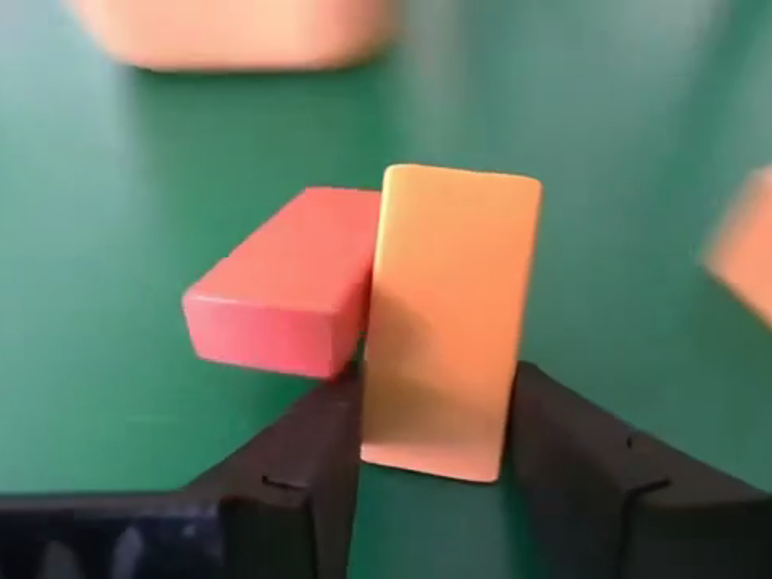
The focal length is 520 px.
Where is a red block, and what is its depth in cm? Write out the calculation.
Location: (277, 304)
Edges: (213, 268), (366, 287)
Size in pixels = √((366 - 213)² + (287 - 268)²) = 154 px
Real size ≈ 2.8 cm
Depth = focal length · real size / size in pixels = 520 · 2.8 / 154 = 9.5 cm
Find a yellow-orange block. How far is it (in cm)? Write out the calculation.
Location: (459, 216)
Edges: (427, 472), (464, 172)
Size in pixels = √((464 - 427)² + (472 - 172)²) = 302 px
Real size ≈ 5.7 cm
Depth = focal length · real size / size in pixels = 520 · 5.7 / 302 = 9.8 cm
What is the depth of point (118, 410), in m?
0.115
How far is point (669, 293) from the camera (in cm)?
13.3
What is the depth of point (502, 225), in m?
0.093
